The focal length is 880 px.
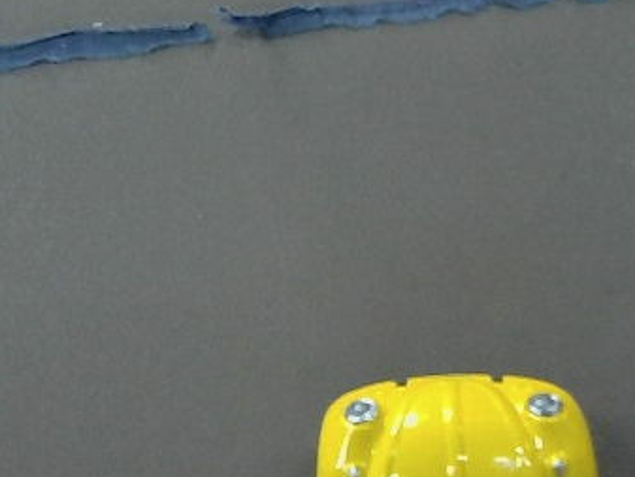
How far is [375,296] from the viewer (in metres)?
0.190

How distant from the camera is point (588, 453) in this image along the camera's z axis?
0.143 meters

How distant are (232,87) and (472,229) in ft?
0.211

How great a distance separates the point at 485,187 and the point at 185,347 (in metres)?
0.073

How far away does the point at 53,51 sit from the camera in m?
0.211

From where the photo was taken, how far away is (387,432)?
0.143 m

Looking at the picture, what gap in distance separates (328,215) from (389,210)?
0.044ft

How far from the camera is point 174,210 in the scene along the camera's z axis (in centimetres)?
19.9

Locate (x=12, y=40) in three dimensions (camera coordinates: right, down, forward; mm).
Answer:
(-72, -47, 213)

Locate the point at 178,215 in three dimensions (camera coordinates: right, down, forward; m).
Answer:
(-0.031, -0.005, 0.199)

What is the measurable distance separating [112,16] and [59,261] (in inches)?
2.34

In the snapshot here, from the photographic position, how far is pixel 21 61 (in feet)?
0.693

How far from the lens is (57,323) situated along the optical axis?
197 mm

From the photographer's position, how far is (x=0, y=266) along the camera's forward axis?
0.201 metres

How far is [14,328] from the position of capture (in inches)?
7.78

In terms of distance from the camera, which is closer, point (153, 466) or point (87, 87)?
point (153, 466)

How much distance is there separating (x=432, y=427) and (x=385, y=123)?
3.17 inches

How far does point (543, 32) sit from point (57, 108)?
0.114 m

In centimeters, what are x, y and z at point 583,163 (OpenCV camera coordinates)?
(5.9, -1.7, 19.1)
